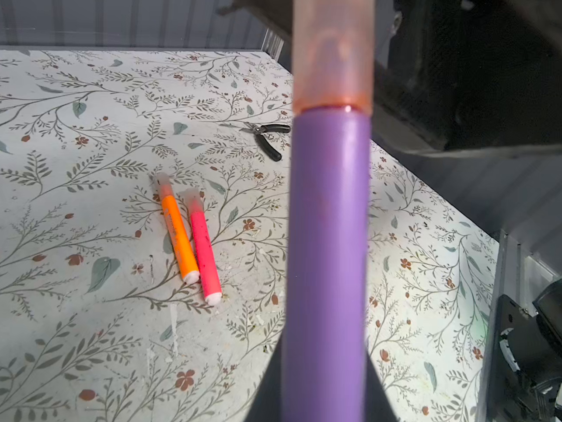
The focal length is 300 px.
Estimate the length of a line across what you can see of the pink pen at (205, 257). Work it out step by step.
Real size ≈ 12.8 cm
Edges: (192, 191), (215, 304)
Size in the image = √((215 - 192)² + (304 - 191)²) = 115 px
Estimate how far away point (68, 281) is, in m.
0.244
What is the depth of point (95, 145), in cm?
35.1
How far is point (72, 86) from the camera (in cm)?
40.2
